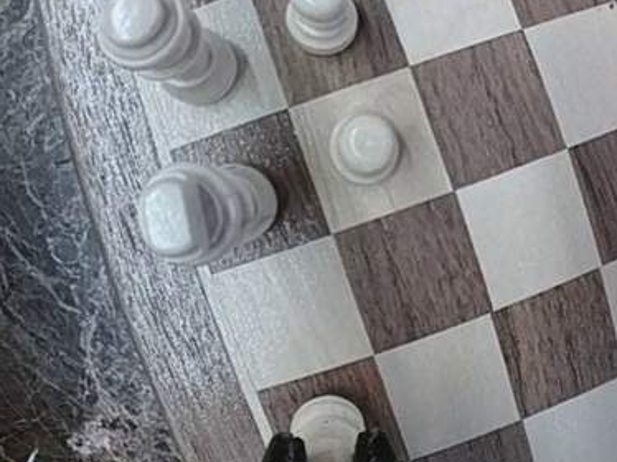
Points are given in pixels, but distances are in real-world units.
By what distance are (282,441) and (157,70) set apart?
6.6cm

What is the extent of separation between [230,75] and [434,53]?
4.7cm

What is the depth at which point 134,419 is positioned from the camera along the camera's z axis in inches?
6.41

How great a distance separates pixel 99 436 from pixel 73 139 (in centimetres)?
9.4

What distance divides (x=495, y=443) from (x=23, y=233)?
0.480 ft

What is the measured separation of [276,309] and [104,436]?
0.264 ft

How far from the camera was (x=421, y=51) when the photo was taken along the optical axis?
0.408 ft

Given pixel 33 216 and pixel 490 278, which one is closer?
pixel 490 278

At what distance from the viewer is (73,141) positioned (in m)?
0.131

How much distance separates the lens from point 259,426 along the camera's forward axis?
13.5cm

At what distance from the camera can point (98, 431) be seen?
0.164 m

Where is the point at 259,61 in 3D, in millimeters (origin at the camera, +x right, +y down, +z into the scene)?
(-11, -39, 127)

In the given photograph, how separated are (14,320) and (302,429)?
10.3cm

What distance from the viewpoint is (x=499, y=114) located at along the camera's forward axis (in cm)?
12.5

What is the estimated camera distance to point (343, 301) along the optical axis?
131 millimetres

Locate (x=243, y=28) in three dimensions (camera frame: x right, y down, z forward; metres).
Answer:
(-0.016, -0.047, 0.126)

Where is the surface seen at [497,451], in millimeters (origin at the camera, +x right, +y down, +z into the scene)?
(47, 57, 133)

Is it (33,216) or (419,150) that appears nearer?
(419,150)

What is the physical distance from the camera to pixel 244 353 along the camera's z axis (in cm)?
13.3

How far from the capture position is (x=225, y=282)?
0.433 ft
